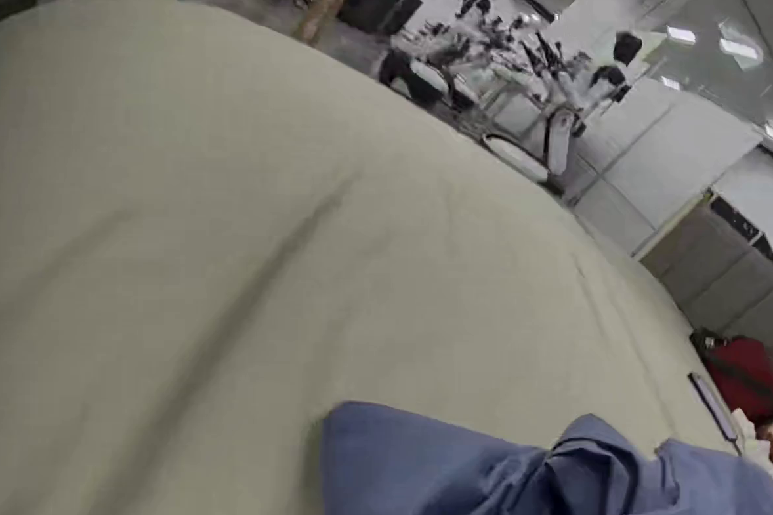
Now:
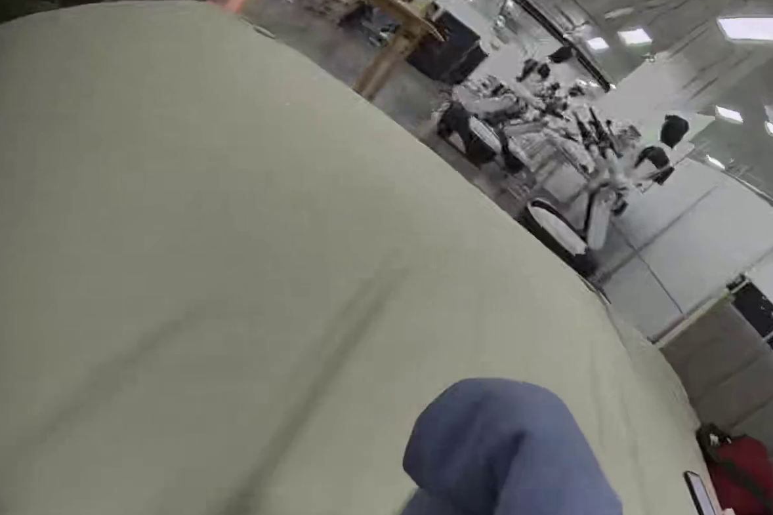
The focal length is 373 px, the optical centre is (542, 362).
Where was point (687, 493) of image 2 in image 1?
[696, 395]
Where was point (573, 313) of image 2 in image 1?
[550, 223]
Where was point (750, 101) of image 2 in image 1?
[702, 19]
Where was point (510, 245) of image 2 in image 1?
[474, 161]
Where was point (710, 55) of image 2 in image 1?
out of view
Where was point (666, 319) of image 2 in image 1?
[640, 236]
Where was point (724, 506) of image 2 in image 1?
[731, 407]
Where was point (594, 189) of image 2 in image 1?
[550, 114]
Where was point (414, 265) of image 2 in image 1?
[374, 171]
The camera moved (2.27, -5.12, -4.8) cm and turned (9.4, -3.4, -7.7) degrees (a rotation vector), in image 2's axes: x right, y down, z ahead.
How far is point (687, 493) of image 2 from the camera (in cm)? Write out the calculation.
Same point in image 1: (696, 395)
Lens distortion: too large to triangulate
Estimated depth: about 68.3 cm
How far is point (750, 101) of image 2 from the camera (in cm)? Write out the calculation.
Same point in image 1: (702, 19)
Lens distortion: too large to triangulate
Estimated depth: about 585.4 cm
